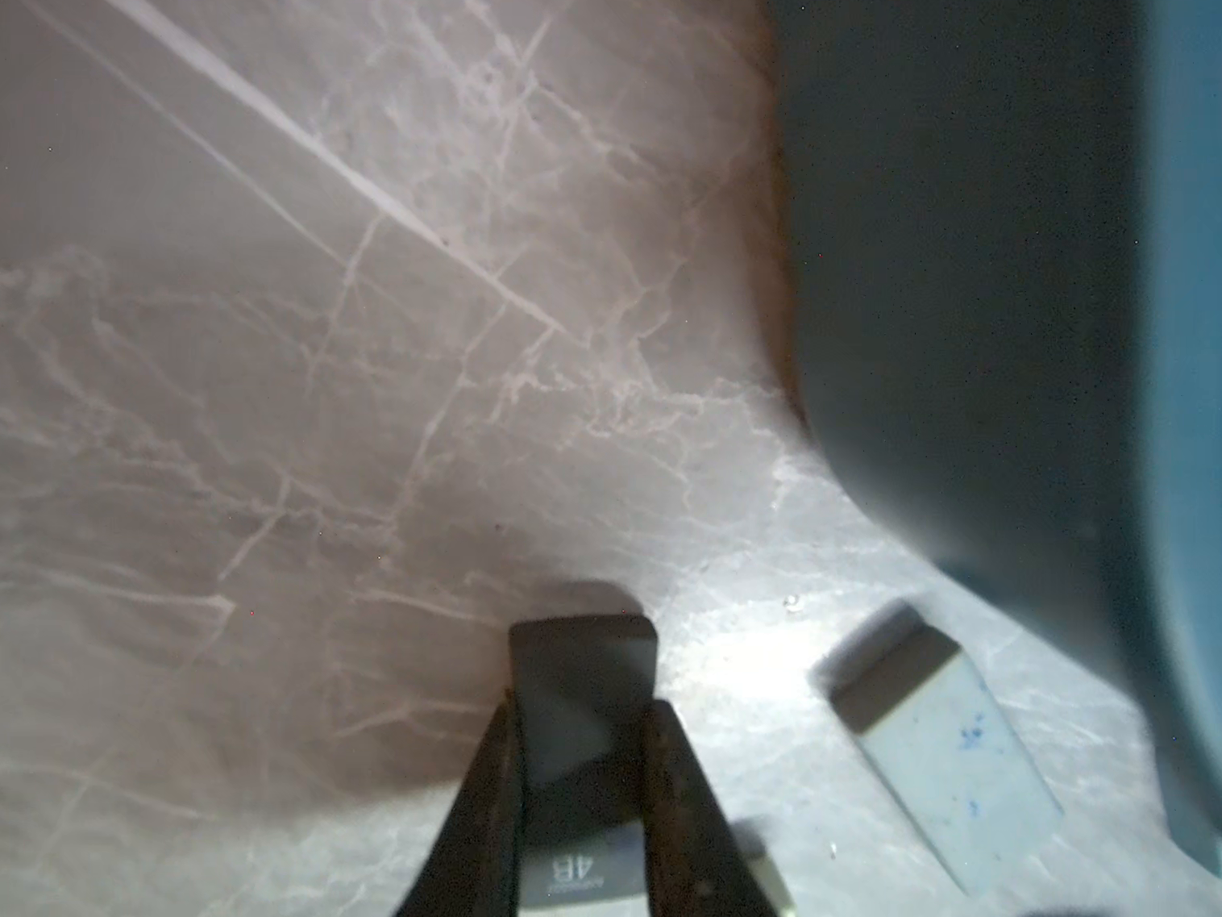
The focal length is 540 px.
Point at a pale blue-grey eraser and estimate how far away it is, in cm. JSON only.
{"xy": [935, 754], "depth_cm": 9.9}
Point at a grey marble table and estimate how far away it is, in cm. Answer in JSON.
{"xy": [164, 368], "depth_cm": 8.4}
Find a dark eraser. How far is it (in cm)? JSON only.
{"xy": [574, 669], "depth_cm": 8.9}
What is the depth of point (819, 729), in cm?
10.7
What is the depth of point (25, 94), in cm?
7.7
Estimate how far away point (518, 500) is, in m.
0.093
